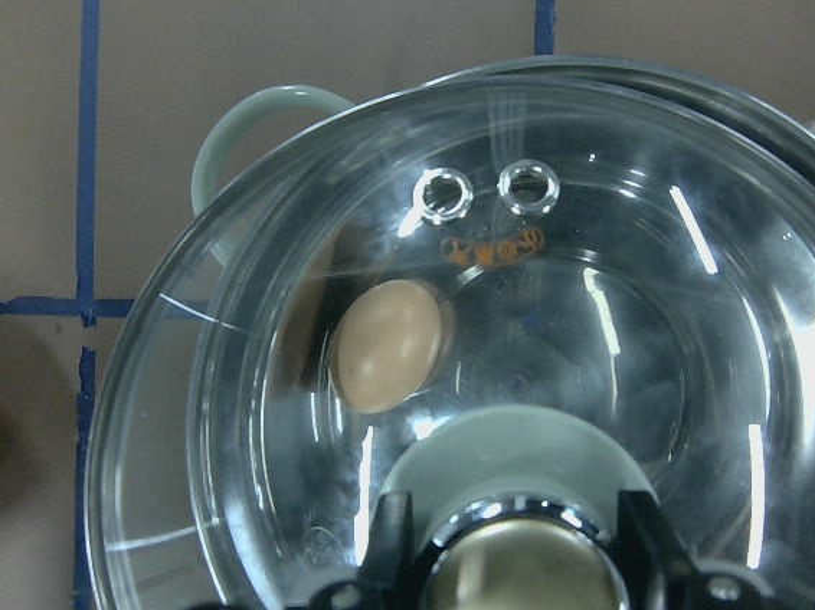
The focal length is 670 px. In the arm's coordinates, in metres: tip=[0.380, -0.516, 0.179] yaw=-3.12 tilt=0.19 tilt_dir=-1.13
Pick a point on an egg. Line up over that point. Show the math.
Egg: pixel (389, 334)
Going straight down, the gripper lands at: (513, 528)
Gap right in the picture: about -0.048 m
Gap up in the picture: about 0.047 m
Picture right, in the arm's axes = (cos(yaw), sin(yaw)) = (cos(-3.12), sin(-3.12)) = (-1.000, -0.022)
Picture up, in the arm's axes = (-sin(yaw), cos(yaw)) = (0.022, -1.000)
Move = gap right * picture right + gap up * picture up = -0.048 * (-1.000, -0.022) + 0.047 * (0.022, -1.000) = (0.049, -0.046) m
Goal = tip + move = (0.380, -0.516) + (0.049, -0.046) = (0.429, -0.562) m
Distance to move = sqrt(0.049^2 + (-0.046)^2) = 0.067 m
Lined up to begin with (within 0.02 m)? 0.067 >= 0.02, so no
